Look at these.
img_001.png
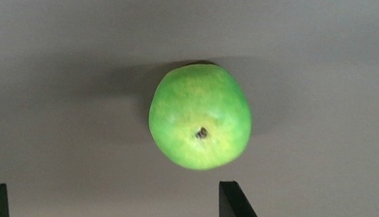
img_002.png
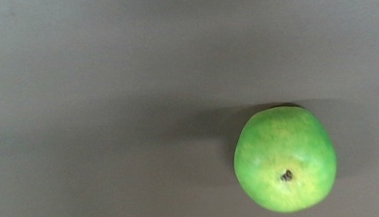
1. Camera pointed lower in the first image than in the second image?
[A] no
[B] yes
B
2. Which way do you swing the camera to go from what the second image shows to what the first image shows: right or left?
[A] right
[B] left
A
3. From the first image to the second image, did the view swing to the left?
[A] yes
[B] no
A
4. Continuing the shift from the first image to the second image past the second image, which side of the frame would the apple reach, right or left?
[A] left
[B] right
B
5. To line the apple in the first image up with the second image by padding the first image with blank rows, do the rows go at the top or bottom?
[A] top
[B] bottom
A
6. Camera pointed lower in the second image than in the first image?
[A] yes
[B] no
B
